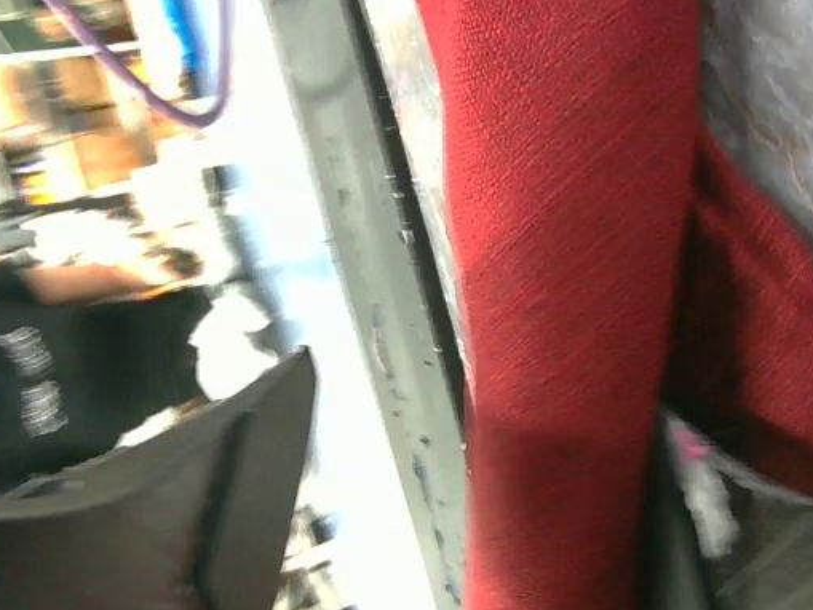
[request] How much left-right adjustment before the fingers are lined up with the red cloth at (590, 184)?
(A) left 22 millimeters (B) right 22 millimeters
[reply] (B)
